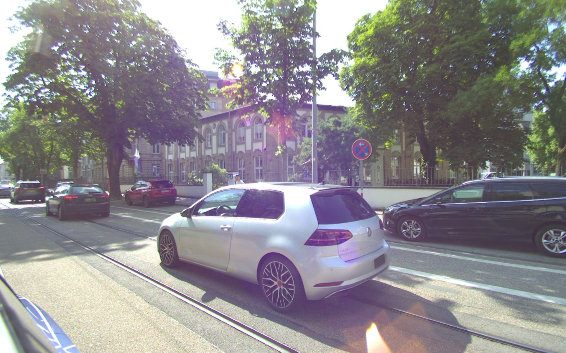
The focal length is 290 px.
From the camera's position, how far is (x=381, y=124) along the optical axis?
835 inches

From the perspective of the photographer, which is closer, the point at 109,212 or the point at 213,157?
the point at 109,212

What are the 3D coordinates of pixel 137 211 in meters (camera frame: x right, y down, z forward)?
(-7.89, 1.93, 16.46)

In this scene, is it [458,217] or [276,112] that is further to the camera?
[276,112]

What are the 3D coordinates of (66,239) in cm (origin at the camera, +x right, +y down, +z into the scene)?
(-559, 164, 775)

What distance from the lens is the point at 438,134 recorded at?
713 inches

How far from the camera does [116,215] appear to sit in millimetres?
13687

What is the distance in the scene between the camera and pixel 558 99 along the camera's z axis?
13.8m

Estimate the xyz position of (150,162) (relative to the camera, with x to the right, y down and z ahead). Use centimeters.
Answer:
(-2056, -198, 4703)

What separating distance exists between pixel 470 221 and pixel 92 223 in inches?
475

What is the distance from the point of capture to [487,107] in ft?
56.1

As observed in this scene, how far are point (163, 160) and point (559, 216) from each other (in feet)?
129

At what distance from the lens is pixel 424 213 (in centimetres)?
703

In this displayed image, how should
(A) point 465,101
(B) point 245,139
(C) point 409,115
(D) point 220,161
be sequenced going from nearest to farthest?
(A) point 465,101, (C) point 409,115, (B) point 245,139, (D) point 220,161

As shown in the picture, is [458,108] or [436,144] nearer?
[458,108]

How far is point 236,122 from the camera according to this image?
2887 cm

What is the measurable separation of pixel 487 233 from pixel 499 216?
398 millimetres

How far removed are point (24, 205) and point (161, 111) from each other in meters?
11.7

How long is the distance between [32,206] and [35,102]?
858cm

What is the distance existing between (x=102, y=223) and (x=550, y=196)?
42.9 ft

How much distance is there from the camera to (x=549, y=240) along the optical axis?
18.4 feet

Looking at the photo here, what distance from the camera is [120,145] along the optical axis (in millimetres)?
23282

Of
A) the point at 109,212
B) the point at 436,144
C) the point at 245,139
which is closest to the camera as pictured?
the point at 109,212
